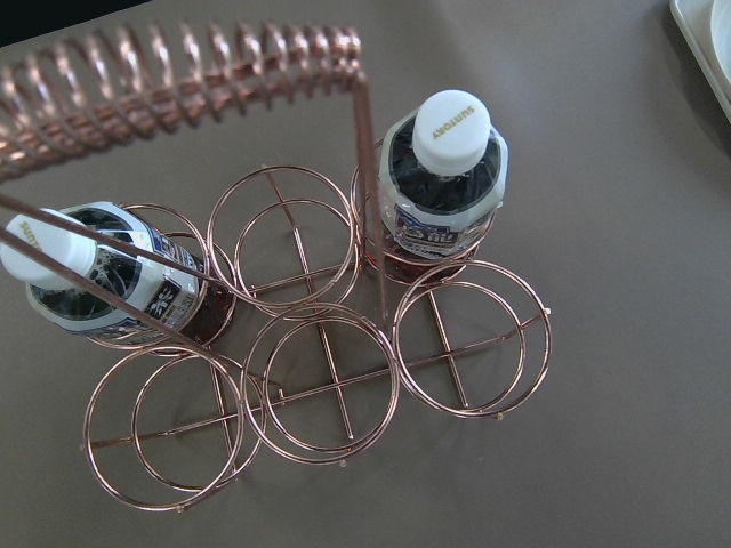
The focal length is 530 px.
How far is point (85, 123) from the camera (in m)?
0.109
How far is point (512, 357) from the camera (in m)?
0.400
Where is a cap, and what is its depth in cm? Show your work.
Pixel: (450, 137)
Opposite edges: (445, 175), (457, 91)
Apparent span = sqrt((457 - 445)**2 + (175 - 91)**2) = 85 px
True span ~ 3.4 cm
Depth = focal length * true span / apparent span = 530 * 3.4 / 85 = 21.2 cm
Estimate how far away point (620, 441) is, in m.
0.383
